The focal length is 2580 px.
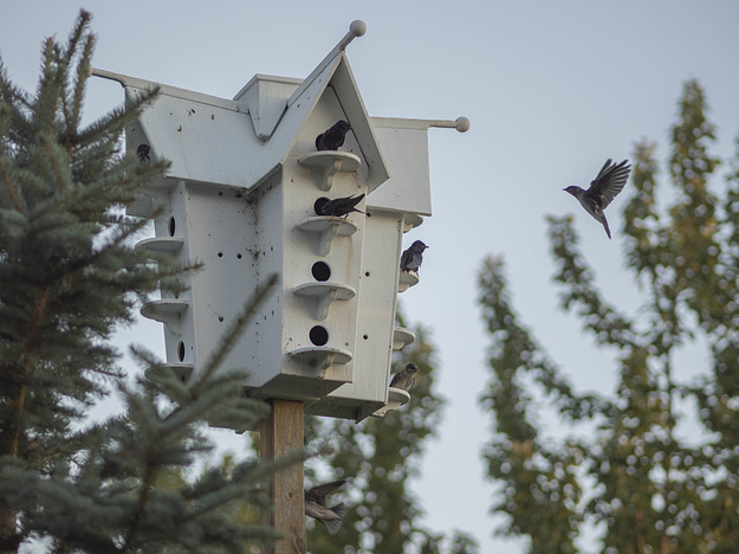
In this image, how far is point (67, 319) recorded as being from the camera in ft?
29.0

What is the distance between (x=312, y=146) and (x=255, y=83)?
97cm

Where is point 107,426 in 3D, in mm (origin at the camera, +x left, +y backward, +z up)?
(868, -8525, -495)

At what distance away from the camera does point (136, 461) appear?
7634 millimetres

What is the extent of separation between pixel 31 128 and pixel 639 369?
1437 centimetres

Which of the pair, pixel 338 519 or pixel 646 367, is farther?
pixel 646 367

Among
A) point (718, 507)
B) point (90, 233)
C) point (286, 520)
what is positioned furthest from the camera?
point (718, 507)

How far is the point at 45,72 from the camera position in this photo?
30.2ft

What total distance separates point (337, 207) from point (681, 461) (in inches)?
423

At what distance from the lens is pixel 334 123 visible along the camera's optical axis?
13219 mm

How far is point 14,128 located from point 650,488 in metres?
13.8

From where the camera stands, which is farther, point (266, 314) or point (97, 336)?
point (266, 314)

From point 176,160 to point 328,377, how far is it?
5.03ft

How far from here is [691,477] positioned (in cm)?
2283

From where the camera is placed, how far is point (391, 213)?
13.9 metres

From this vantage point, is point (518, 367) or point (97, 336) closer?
point (97, 336)

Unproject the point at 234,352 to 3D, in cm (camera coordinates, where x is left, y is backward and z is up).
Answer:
(66, -1269, -37)

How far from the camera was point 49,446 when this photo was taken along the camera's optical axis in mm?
8884

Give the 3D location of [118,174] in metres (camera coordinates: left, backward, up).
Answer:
(0.85, -8.77, 0.35)

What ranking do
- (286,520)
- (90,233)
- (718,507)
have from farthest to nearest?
1. (718,507)
2. (286,520)
3. (90,233)

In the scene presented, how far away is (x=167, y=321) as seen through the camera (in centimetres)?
1312

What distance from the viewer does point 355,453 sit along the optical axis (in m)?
29.1

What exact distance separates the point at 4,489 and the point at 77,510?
1.01 ft
